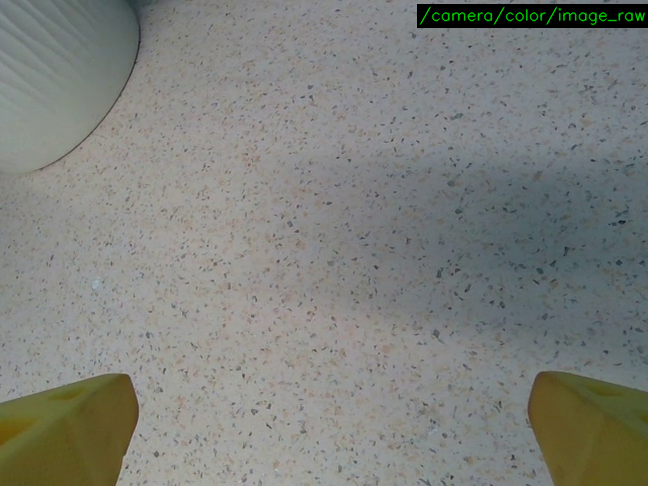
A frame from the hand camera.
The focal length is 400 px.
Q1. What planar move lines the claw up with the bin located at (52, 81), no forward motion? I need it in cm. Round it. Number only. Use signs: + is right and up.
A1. -22, 5

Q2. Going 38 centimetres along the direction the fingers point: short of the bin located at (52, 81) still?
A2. no

